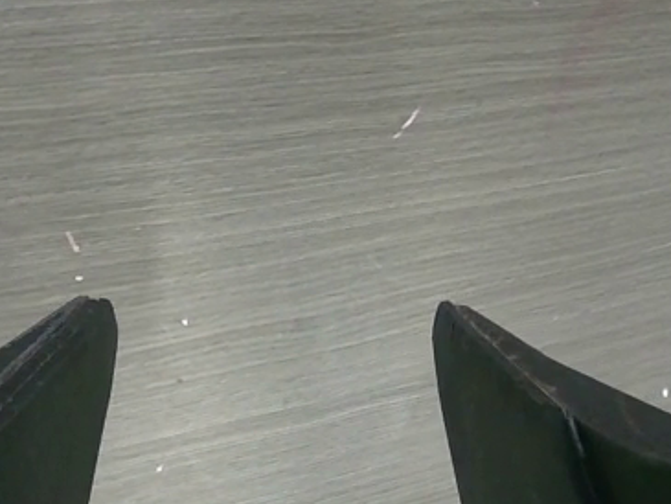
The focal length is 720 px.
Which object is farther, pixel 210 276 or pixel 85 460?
pixel 210 276

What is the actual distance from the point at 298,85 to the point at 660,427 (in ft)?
1.032

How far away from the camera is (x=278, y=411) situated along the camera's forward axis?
1.235ft

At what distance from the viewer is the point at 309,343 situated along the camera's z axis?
0.381 m

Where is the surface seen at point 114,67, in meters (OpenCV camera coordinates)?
(-0.107, -0.090, 0.341)

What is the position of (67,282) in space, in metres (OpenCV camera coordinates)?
(-0.128, 0.014, 0.337)

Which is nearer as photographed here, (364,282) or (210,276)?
(210,276)

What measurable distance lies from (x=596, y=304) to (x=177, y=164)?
0.264 metres

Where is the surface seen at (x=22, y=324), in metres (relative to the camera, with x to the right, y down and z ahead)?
(-0.147, 0.034, 0.330)

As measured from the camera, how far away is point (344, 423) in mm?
390

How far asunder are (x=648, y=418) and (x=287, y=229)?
295 millimetres

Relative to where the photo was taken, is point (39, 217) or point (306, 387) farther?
point (306, 387)

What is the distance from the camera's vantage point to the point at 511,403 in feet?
0.330

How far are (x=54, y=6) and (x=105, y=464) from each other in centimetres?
22.1

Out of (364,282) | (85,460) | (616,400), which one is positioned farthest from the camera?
(364,282)

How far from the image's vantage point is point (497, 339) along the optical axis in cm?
12.0

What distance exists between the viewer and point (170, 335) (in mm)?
355

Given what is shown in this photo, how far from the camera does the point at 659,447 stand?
2.98 inches

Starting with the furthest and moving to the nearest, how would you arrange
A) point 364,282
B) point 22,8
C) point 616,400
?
point 364,282
point 22,8
point 616,400

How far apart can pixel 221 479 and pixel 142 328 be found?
0.087 metres

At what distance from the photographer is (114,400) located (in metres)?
0.346

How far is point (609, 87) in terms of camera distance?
44.6 cm
